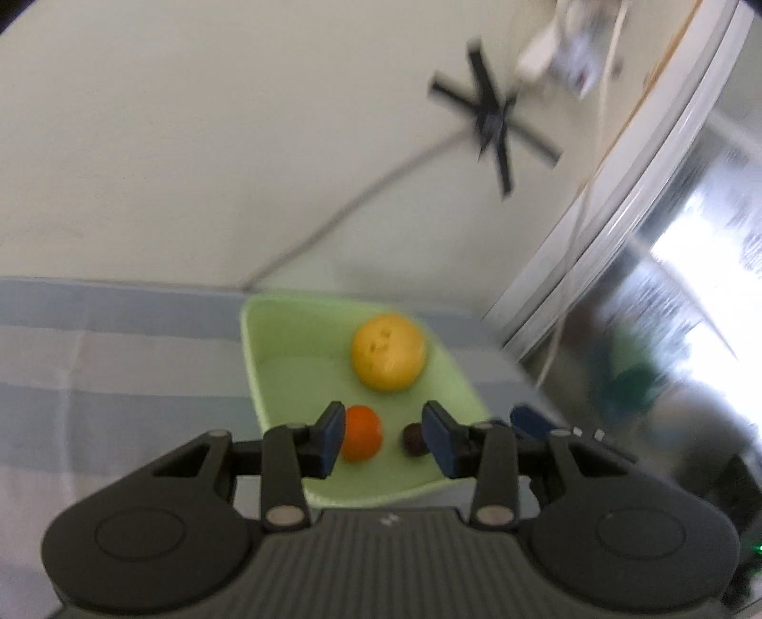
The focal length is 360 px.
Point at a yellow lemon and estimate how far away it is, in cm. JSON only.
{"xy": [387, 346], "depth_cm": 27.5}
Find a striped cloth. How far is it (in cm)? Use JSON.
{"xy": [112, 377], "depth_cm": 18.7}
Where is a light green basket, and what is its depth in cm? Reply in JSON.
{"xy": [297, 340], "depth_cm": 28.4}
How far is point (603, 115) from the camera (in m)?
0.221
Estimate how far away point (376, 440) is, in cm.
23.3
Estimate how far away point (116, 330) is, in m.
0.215
